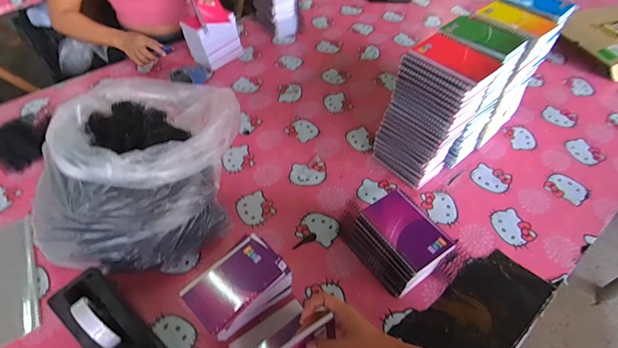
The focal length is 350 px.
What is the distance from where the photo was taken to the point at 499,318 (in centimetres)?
60.6

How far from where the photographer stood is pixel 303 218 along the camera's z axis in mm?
728

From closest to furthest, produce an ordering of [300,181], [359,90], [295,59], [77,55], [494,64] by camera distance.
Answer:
[494,64], [300,181], [359,90], [295,59], [77,55]

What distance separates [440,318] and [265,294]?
0.31 m

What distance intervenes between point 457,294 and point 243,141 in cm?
58.2

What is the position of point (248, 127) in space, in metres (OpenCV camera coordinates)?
(-0.157, -0.122, 0.911)

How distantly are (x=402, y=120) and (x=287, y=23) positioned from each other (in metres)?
0.68

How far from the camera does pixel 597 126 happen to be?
98.5 centimetres

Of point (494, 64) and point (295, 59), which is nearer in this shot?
point (494, 64)

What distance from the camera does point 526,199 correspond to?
30.62 inches

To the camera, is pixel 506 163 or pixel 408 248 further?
pixel 506 163

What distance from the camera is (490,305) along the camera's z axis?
0.62 m

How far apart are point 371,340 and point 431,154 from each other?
1.257 ft

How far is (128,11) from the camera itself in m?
1.15

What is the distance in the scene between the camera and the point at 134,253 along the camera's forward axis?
58.9cm

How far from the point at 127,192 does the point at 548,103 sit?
45.01 inches

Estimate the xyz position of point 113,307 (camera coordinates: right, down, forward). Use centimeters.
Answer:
(-29.1, 19.9, 52.0)

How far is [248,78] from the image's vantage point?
1055mm

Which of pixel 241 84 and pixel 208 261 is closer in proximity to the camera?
pixel 208 261

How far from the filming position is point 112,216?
55.1 cm

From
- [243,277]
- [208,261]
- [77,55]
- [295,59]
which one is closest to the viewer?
[243,277]

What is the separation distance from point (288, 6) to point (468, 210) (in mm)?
855

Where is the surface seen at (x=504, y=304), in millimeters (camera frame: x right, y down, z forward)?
(349, 233, 622)
